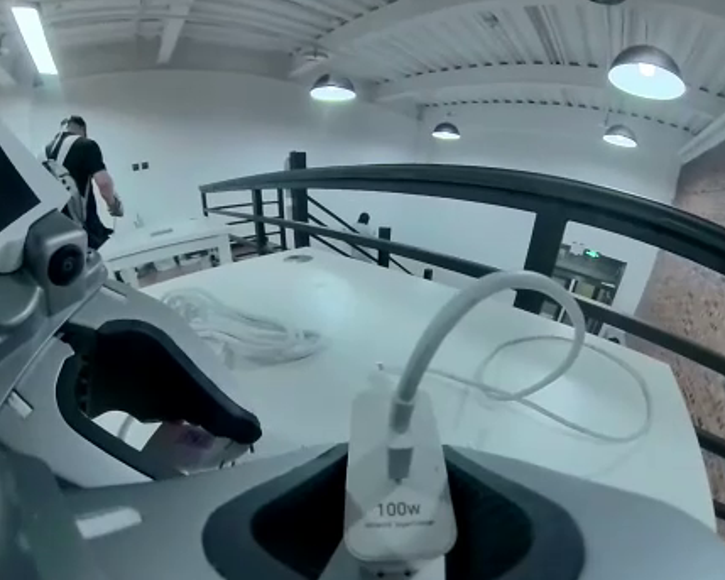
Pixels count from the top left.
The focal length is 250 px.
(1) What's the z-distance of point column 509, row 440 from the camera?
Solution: Close to 14.6 centimetres.
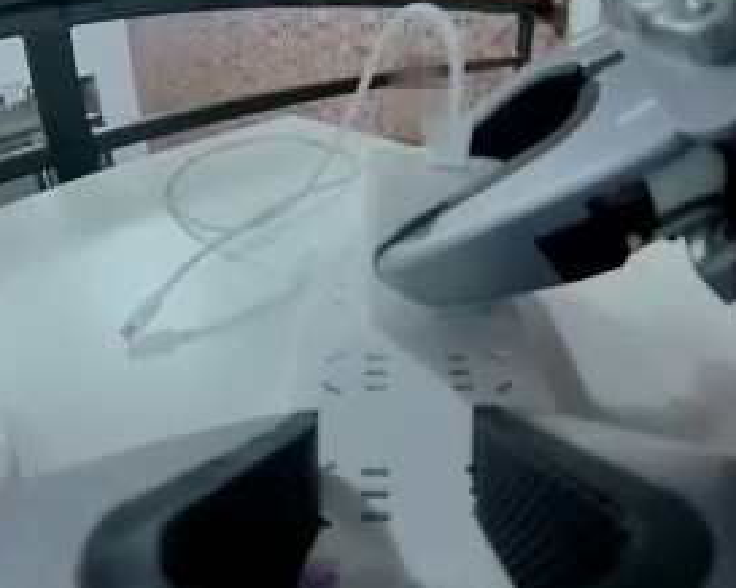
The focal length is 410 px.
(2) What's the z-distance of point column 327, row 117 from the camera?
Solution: Close to 229.8 centimetres.
